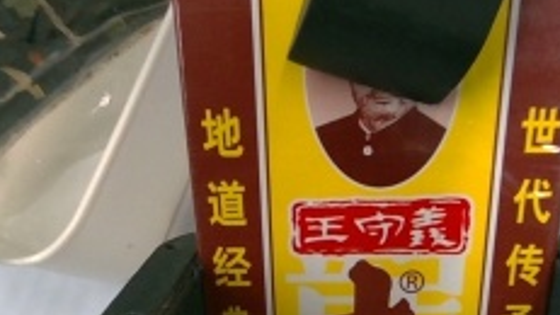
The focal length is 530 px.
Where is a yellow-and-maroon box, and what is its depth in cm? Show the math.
Position in the image: (376, 221)
Endpoints: (200, 237), (556, 237)
Span in the image = 556 - 200 = 356 px
Physical span ≈ 5.4 cm
Depth = focal length · physical span / span in the image = 530 · 5.4 / 356 = 8.0 cm
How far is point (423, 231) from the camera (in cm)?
7.9
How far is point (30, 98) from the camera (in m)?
0.203
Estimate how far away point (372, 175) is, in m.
0.077
